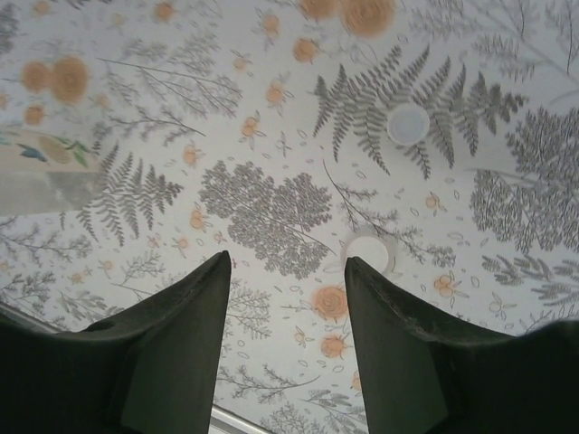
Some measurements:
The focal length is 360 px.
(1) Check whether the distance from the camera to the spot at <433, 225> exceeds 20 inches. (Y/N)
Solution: N
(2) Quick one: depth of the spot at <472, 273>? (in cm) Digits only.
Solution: 27.5
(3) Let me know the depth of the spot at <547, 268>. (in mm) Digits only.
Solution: 262
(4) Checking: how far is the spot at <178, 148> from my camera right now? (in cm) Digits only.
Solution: 32.7
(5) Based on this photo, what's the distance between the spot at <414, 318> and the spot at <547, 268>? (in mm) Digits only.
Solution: 245
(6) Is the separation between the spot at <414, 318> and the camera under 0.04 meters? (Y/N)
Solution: N
